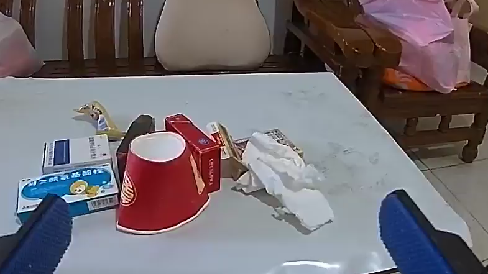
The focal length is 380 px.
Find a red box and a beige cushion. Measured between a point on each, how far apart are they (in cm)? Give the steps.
Red box: at (205, 150), depth ≈ 38.3 cm
Beige cushion: at (212, 26), depth ≈ 136.1 cm
Difference across the image ≈ 29.3 cm
Depth difference = 136.1 − 38.3 = 97.8 cm
Total distance = √(difference across the image² + depth difference²) = √(29.3² + 97.8²) = 102.1 cm
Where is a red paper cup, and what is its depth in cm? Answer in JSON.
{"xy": [164, 191], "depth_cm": 32.3}
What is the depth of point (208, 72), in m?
1.389
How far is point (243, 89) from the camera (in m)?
0.668
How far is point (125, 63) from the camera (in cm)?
144.9
